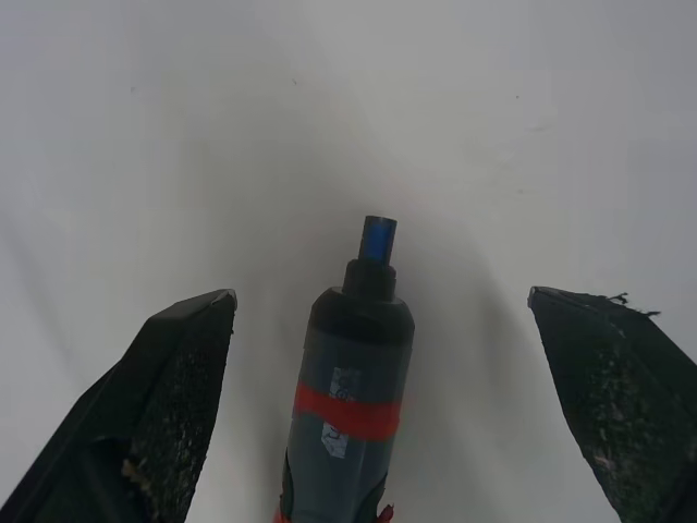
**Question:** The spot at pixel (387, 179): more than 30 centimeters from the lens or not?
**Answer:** No.

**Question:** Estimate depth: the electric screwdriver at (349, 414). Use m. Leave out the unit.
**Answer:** 0.120

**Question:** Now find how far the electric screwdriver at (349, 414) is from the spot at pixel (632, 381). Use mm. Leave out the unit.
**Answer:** 73

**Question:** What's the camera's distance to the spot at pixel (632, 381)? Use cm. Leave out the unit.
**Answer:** 6.6

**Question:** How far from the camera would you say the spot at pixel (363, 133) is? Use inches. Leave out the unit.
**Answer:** 5.7

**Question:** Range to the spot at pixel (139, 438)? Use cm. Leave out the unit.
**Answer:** 5.7

